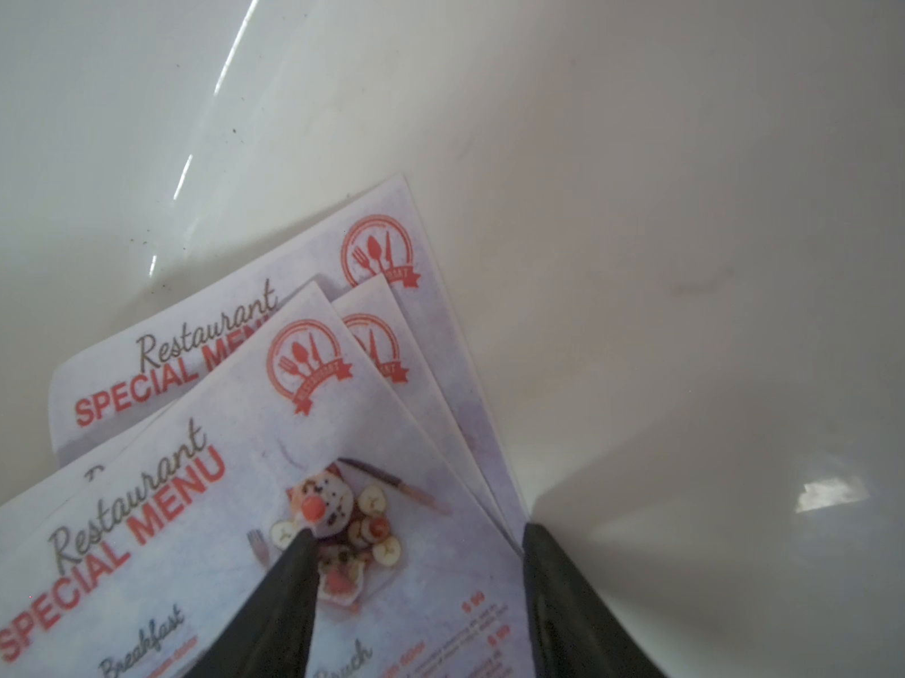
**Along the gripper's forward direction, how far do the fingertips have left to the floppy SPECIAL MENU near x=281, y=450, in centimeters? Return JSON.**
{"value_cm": 1.4}

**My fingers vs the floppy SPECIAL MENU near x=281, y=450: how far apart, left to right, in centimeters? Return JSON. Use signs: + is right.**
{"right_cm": -3.8}

